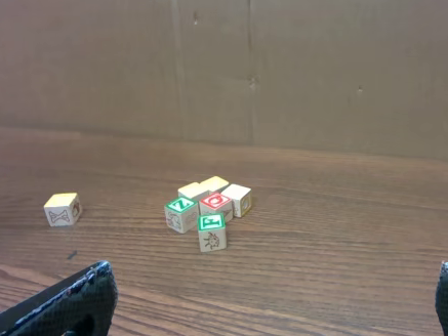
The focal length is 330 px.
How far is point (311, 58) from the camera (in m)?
0.572
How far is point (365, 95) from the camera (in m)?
0.577
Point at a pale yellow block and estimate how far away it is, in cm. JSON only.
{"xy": [63, 210], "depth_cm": 41.4}
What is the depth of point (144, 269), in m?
0.353
